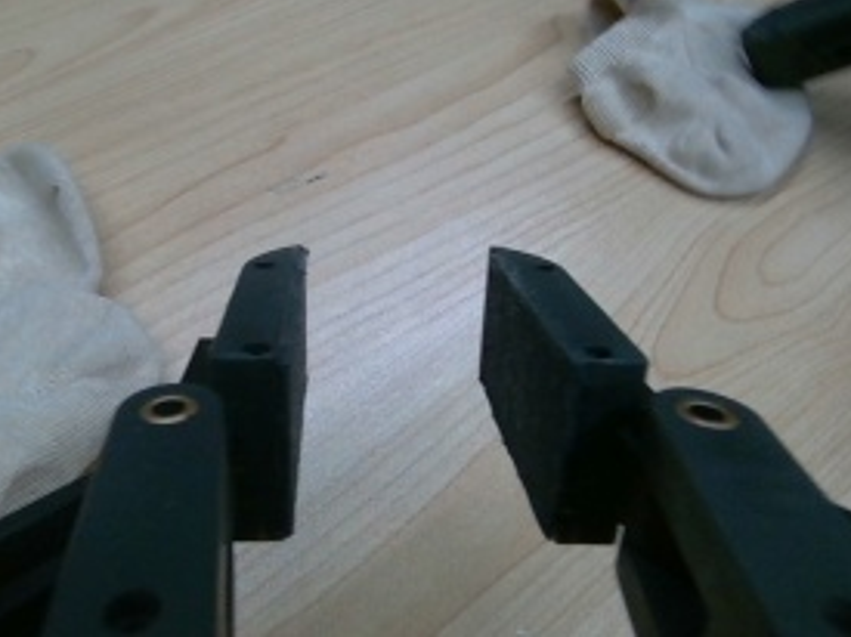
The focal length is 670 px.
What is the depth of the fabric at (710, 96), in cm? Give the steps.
Real size ≈ 7.8 cm
Endpoints: (591, 44), (807, 138)
Size in the image = √((807 - 591)² + (138 - 44)²) = 236 px
Depth = focal length · real size / size in the image = 670 · 7.8 / 236 = 22.1 cm
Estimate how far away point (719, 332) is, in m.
0.178
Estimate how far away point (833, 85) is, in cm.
25.1
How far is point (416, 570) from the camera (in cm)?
13.8
